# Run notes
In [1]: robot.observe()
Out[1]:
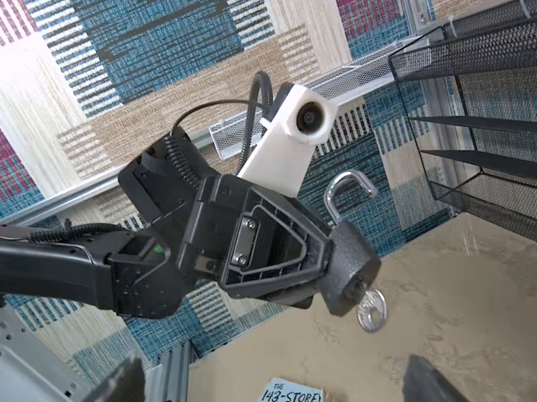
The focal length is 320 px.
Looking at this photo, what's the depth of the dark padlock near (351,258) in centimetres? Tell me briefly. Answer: From the viewpoint of this photo, the dark padlock near (351,258) is 14.1 centimeters away.
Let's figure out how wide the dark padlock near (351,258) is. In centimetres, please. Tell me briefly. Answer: The breadth of the dark padlock near (351,258) is about 2.1 centimeters.
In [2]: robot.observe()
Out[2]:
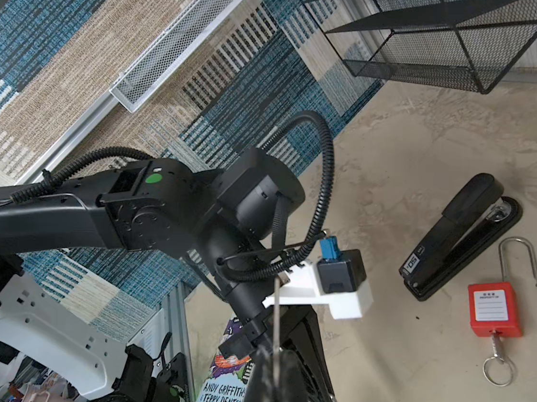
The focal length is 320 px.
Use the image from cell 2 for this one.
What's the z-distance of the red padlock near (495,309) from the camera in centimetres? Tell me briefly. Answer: From the lens, the red padlock near (495,309) is about 31.5 centimeters away.
